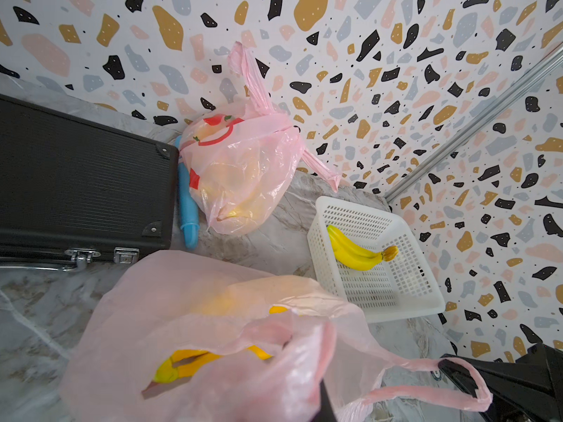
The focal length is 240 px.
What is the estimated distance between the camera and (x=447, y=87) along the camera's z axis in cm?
61.0

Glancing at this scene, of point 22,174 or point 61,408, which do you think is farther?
point 22,174

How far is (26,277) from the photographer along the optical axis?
0.314 metres

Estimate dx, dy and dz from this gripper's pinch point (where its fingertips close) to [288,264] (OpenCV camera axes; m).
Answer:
(0.008, 0.057, 0.425)

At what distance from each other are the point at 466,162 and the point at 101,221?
0.941m

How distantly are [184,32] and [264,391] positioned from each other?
0.530 metres

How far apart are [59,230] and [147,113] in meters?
0.322

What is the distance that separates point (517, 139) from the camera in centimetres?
62.8

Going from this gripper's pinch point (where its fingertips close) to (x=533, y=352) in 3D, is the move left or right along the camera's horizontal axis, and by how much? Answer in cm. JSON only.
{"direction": "right", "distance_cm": 24.4}

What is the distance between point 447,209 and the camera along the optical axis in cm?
75.9

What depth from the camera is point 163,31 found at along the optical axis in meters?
0.435

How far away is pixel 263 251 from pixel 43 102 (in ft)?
1.494

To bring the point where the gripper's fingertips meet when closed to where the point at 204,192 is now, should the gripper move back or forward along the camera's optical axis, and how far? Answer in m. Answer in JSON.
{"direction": "forward", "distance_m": 0.311}

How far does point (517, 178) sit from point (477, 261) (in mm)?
246

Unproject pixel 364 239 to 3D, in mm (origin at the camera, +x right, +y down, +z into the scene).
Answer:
(243, 79, 673)

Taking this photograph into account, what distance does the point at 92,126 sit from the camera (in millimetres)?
398

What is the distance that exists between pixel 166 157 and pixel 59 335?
10.65 inches

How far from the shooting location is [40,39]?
1.371 feet

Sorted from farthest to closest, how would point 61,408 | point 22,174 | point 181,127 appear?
point 181,127
point 22,174
point 61,408

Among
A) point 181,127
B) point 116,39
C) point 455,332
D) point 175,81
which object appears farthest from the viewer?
point 455,332

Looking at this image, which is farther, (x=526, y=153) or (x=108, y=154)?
(x=526, y=153)

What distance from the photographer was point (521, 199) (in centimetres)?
60.6

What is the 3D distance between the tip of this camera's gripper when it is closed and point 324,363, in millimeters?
18

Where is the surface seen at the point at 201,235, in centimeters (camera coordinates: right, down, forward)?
(-14.8, 4.3, 45.4)

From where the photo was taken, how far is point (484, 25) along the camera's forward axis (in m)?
0.504

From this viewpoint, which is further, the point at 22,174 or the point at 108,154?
the point at 108,154

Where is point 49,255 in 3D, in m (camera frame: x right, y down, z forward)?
(-0.278, 0.051, 0.306)
